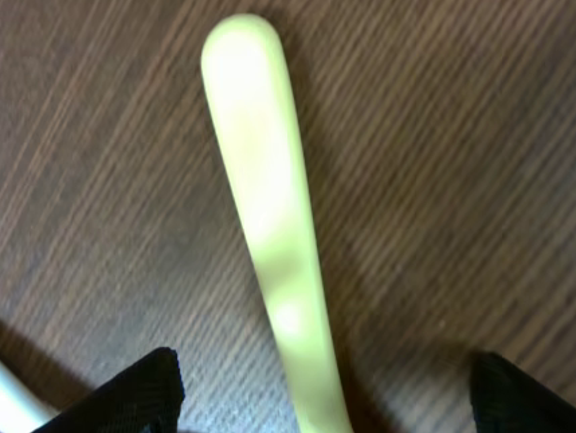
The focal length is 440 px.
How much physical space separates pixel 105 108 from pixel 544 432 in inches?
5.32

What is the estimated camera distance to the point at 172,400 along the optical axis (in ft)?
0.304

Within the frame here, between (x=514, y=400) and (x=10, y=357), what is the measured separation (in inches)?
6.03

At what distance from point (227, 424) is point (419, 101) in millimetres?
99

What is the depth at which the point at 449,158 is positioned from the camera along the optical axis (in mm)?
99

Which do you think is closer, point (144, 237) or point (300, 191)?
point (300, 191)

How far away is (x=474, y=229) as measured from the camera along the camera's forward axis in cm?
9.7

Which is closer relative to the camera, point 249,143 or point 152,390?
point 152,390

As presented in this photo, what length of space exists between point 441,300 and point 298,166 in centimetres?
4.7

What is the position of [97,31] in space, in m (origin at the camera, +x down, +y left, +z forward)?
(-0.056, 0.058, 0.137)

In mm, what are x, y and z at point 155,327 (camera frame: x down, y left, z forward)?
(32, 38, 130)

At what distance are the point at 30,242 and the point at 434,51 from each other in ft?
0.443

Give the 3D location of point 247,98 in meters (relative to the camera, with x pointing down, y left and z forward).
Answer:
(-0.029, 0.010, 0.110)

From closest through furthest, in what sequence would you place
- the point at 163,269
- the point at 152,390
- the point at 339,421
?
the point at 152,390 < the point at 339,421 < the point at 163,269

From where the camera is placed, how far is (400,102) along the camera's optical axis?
0.337 feet

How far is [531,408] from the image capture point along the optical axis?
66mm

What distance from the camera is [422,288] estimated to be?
0.101m

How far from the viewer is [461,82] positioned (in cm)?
9.8

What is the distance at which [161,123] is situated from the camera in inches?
5.05

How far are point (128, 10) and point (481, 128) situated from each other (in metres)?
0.107

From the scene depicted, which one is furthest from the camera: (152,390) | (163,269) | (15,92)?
(15,92)

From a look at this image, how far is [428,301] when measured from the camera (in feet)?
0.331

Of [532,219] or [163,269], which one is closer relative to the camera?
[532,219]
